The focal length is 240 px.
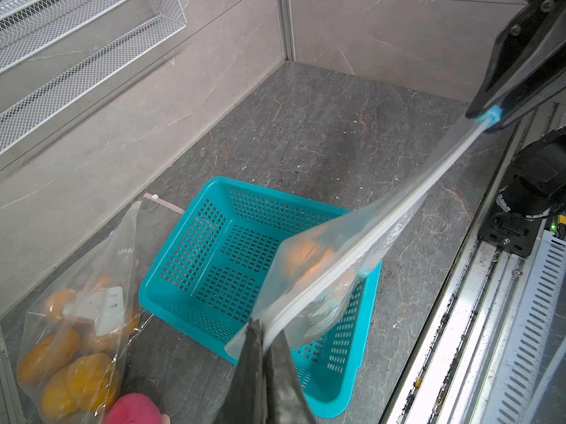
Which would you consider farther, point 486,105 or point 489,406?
point 489,406

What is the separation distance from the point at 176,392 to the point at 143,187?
1.656ft

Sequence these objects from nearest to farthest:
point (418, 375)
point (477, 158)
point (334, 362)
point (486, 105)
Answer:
point (486, 105) < point (334, 362) < point (418, 375) < point (477, 158)

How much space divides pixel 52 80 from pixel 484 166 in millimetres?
911

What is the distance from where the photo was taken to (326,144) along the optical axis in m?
0.639

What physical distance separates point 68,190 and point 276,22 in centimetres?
80.8

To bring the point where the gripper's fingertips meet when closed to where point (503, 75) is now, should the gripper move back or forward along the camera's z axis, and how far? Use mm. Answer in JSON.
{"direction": "forward", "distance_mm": 46}

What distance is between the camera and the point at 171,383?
40.9cm

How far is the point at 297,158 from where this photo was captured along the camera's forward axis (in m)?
0.630

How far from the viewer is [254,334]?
85 millimetres

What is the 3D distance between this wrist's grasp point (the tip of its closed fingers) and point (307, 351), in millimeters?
356

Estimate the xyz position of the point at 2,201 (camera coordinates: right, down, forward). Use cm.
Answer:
(-58.8, -2.0, 45.3)

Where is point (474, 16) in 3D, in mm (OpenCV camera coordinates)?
(446, -429, 572)

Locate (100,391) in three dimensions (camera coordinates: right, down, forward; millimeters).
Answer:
(-279, 257, 353)

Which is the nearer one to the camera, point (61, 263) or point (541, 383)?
point (541, 383)

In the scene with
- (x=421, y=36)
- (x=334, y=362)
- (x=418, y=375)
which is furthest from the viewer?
(x=421, y=36)

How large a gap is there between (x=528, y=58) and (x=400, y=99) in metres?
0.625

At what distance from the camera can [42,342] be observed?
0.392 m

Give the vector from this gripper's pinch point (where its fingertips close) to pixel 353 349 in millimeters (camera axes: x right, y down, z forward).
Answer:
(93, 111, 210)

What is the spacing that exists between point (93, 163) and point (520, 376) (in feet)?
2.910

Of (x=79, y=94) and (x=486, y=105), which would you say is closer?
(x=486, y=105)

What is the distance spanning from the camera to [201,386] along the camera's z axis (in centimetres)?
40.1

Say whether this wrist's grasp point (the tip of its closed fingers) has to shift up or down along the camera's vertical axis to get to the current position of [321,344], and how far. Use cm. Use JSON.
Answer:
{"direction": "down", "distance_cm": 15.9}

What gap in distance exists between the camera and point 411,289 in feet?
1.429

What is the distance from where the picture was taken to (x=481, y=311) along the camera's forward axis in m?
0.409

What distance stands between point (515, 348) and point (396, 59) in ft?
2.324

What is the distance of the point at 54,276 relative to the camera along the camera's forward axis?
55.4 cm
